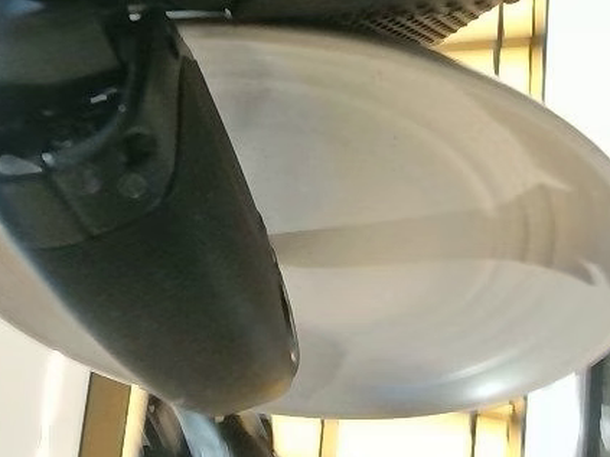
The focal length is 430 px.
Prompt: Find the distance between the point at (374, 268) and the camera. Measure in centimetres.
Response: Approximately 16.6 cm.

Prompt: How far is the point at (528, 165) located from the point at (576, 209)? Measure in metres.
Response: Approximately 0.020 m.

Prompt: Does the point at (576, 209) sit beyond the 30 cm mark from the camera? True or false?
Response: False.

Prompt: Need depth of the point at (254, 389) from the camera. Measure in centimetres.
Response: Approximately 10.0 cm.

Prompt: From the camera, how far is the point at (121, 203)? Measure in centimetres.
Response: Approximately 5.9 cm.

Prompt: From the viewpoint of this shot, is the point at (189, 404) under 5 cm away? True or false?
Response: False.

